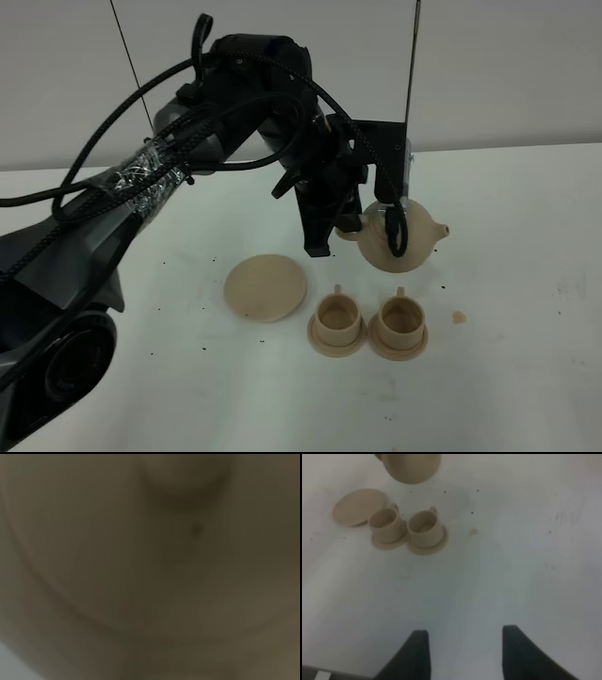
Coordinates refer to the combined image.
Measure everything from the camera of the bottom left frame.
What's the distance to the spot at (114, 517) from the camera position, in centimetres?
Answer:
14 centimetres
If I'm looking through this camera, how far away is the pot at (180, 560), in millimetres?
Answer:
143 millimetres
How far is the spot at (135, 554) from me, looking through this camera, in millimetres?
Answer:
143 millimetres
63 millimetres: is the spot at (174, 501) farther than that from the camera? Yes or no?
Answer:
Yes
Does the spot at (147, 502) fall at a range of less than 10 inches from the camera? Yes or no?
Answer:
Yes
